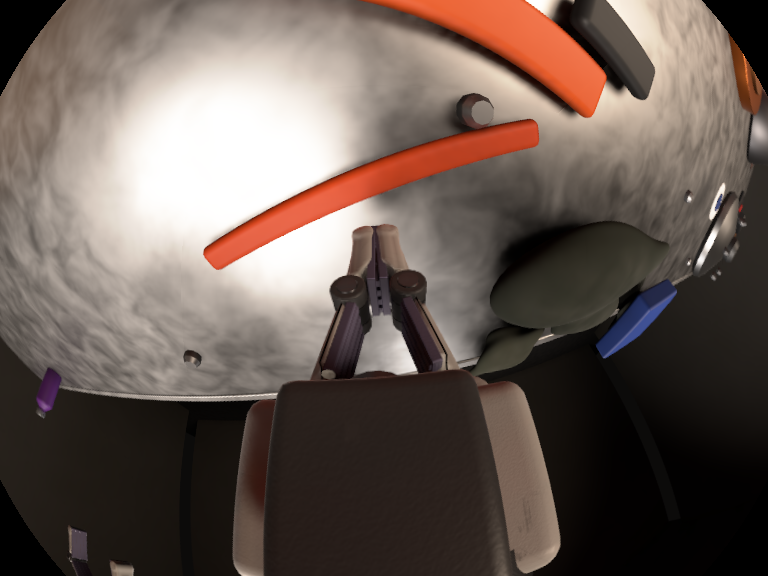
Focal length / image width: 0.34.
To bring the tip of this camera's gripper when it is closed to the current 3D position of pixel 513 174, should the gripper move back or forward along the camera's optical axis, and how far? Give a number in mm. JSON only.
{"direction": "forward", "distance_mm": 32}

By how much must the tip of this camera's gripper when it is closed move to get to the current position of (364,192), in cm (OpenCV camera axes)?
(-0.8, -4.3, 1.5)

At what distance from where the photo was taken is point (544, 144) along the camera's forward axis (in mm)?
151

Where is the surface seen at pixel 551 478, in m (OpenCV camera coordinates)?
(1.711, 1.946, 1.734)

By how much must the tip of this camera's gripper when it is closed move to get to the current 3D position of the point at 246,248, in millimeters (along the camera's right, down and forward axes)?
(-92, -11, 25)

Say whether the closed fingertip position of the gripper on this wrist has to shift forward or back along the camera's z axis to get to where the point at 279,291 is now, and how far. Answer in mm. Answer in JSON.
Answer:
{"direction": "forward", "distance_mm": 71}

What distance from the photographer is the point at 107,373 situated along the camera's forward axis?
25.0 cm

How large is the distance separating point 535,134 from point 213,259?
0.803ft

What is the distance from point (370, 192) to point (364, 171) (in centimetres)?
1.4

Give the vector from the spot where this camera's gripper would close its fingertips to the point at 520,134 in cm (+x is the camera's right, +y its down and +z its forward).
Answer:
(9.4, -8.6, -0.1)

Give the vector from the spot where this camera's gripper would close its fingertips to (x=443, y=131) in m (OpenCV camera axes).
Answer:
(0.041, -0.084, 0.005)

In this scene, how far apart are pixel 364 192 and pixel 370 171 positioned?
0.046 ft

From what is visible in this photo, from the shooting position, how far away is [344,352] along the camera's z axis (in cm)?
8.4

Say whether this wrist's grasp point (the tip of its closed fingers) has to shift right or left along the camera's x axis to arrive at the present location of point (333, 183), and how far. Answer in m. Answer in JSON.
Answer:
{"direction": "left", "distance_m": 0.027}

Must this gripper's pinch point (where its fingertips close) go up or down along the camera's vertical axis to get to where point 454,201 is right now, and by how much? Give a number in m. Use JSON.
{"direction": "up", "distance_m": 0.048}

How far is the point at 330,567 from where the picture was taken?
17 millimetres

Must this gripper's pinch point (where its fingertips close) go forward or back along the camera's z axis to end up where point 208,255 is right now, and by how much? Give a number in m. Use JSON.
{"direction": "forward", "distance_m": 0.021}

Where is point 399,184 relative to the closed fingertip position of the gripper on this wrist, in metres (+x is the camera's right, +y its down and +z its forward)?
(0.013, -0.048, 0.016)

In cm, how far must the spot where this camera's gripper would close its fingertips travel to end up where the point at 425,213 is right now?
6.9

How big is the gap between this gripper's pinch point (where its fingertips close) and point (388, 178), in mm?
52
